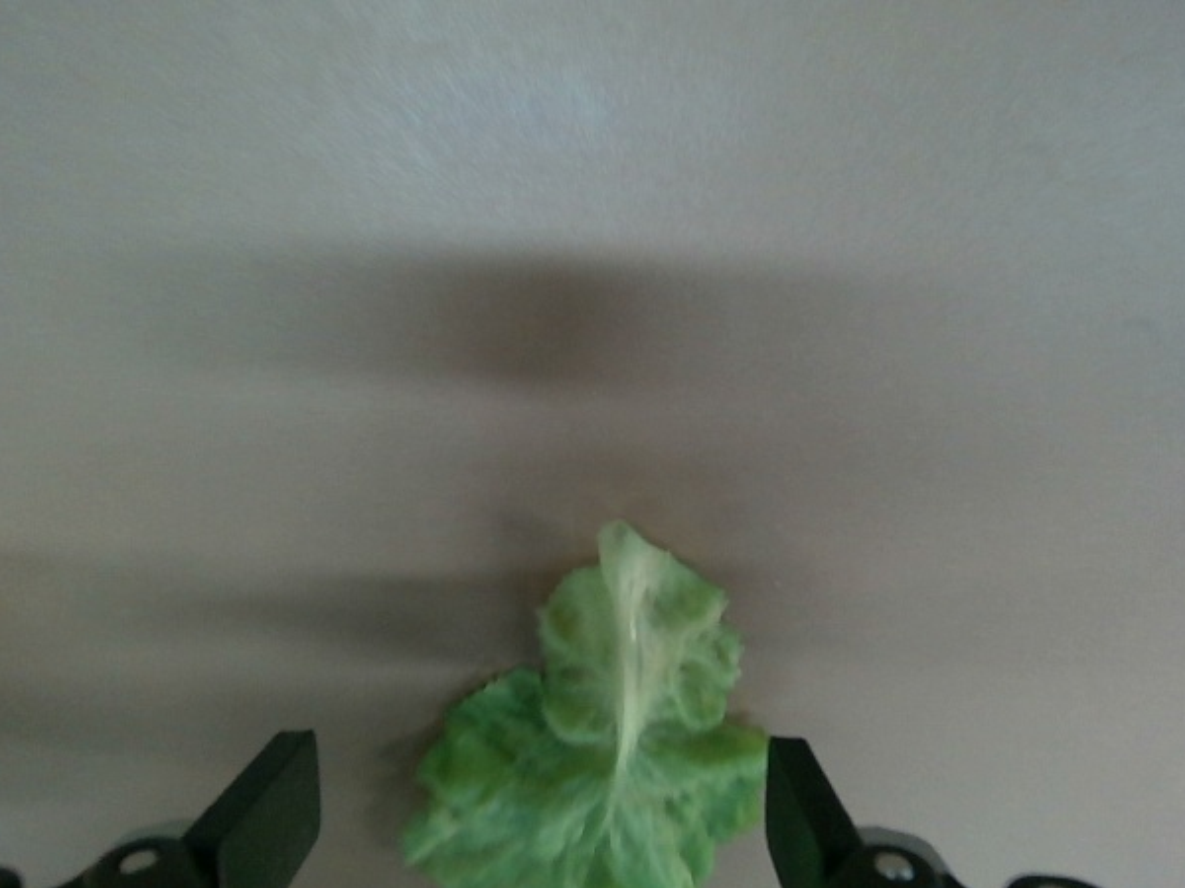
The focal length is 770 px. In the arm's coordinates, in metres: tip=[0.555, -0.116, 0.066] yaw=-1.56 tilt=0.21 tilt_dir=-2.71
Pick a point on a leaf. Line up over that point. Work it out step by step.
Leaf: pixel (587, 784)
Where the gripper would land: (540, 604)
Offset right in the picture ≈ 0.012 m
Offset up in the picture ≈ -0.055 m
Picture right, in the arm's axes = (cos(yaw), sin(yaw)) = (cos(-1.56), sin(-1.56)) = (0.011, -1.000)
Picture up, in the arm's axes = (-sin(yaw), cos(yaw)) = (1.000, 0.011)
Move = offset right × picture right + offset up × picture up = 0.012 × (0.011, -1.000) + (-0.055) × (1.000, 0.011) = (-0.055, -0.013) m
New position = tip + move = (0.555, -0.116) + (-0.055, -0.013) = (0.500, -0.129) m
Distance to move = √((-0.055)² + (-0.013)²) = 0.057 m
Already lined up (within 0.02 m)? 0.057 ≥ 0.02, so no
